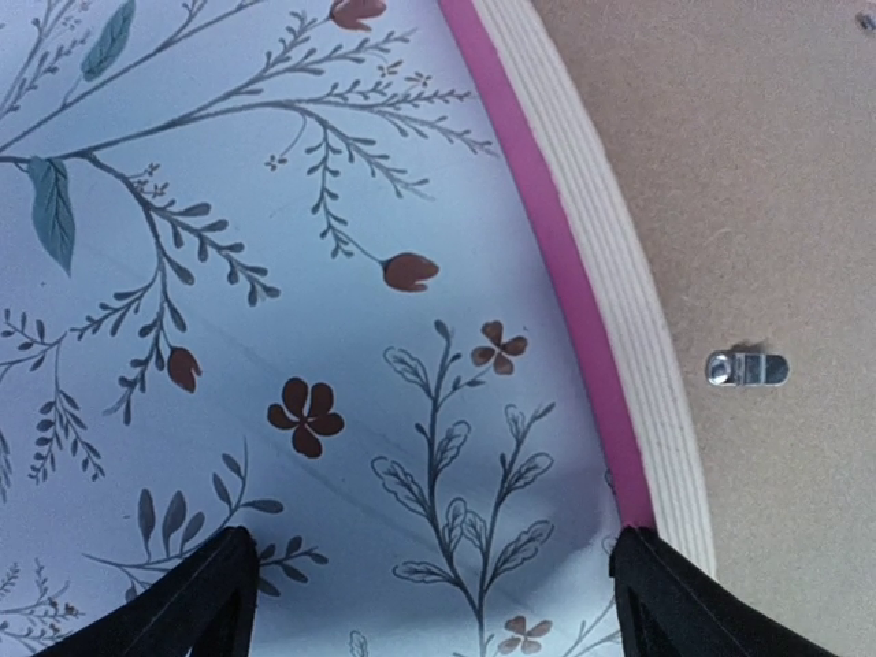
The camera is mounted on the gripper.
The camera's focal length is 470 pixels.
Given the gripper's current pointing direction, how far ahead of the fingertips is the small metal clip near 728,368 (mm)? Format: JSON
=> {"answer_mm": 23}
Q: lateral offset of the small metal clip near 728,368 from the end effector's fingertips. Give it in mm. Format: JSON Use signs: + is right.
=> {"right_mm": 73}
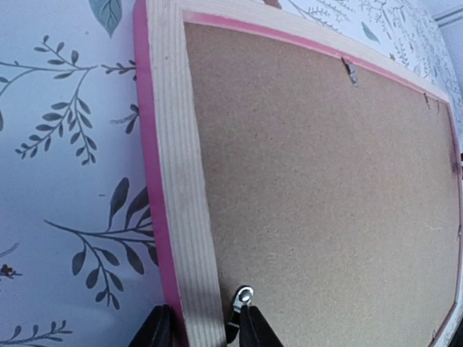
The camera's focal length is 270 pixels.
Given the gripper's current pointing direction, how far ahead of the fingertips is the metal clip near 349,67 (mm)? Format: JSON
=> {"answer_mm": 109}
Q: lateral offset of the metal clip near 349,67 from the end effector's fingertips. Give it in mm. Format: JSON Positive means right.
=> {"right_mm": 96}
